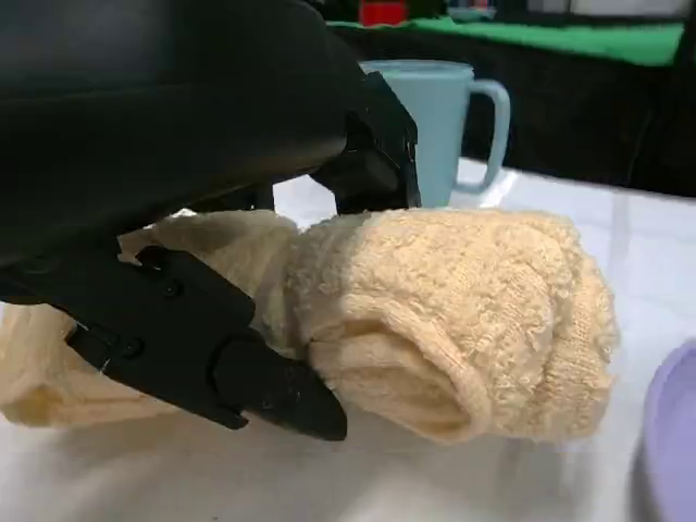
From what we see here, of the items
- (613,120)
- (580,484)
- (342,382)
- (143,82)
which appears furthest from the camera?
(613,120)

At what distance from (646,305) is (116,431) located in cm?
23.9

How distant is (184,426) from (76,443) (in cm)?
3.6

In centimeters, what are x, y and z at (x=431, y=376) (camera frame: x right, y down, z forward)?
(1.7, 2.5, 9.4)

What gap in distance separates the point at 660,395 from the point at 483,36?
71.1 cm

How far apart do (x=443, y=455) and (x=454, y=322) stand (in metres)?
0.069

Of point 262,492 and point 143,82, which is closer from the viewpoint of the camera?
point 143,82

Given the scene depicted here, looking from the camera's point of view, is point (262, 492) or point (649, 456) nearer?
point (649, 456)

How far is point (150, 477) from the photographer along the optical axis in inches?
5.23

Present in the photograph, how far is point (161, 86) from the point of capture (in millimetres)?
58

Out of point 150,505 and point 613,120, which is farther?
point 613,120

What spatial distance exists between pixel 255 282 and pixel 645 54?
0.697 meters

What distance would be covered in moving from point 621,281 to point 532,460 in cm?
13.9

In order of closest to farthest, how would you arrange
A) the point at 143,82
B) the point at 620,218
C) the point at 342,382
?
the point at 143,82 → the point at 342,382 → the point at 620,218

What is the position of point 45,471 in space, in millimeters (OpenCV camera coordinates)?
(-98, 67, 135)

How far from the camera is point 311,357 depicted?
10.8cm

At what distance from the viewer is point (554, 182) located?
1.210 ft

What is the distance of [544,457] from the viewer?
13.7cm

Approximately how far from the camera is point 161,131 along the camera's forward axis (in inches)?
2.31

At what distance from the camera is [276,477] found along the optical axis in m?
0.133

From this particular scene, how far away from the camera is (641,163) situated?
62.1 centimetres

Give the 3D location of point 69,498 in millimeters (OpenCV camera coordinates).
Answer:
(-86, 71, 127)

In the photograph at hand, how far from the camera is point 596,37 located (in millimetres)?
672
